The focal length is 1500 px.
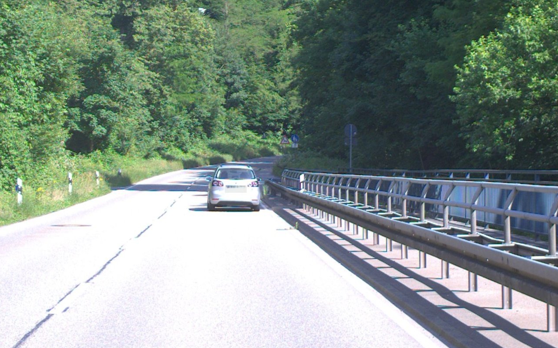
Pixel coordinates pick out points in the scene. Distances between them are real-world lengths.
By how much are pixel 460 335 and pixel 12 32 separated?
32.9 metres

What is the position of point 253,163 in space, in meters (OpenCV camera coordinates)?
(-0.84, -0.34, 49.48)

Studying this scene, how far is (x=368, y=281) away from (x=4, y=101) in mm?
28969

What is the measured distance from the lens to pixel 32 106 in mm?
51403

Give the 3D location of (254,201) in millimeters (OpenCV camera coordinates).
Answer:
(-812, 905, 48946)

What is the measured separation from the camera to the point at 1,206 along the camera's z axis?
38382 millimetres

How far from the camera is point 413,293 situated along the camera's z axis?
17.2 m

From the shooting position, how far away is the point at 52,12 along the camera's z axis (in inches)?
2153

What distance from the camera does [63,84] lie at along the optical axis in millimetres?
59229

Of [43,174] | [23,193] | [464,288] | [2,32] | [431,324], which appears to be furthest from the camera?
[43,174]

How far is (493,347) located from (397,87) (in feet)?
203

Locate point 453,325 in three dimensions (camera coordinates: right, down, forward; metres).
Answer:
(1.62, 1.40, 13.93)

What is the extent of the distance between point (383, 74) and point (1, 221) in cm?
4063

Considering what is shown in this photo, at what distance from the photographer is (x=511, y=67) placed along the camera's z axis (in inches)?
1414

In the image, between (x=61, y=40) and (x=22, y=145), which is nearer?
(x=22, y=145)

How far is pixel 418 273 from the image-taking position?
65.8 feet

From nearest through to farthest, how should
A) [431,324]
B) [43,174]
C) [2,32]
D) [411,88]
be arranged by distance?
1. [431,324]
2. [2,32]
3. [43,174]
4. [411,88]

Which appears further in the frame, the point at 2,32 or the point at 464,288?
the point at 2,32

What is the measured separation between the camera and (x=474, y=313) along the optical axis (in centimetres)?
1464

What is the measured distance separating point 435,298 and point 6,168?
2995 cm

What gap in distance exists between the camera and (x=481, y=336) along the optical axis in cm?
1276

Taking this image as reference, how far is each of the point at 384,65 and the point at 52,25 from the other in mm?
23440

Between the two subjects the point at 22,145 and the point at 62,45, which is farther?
the point at 62,45
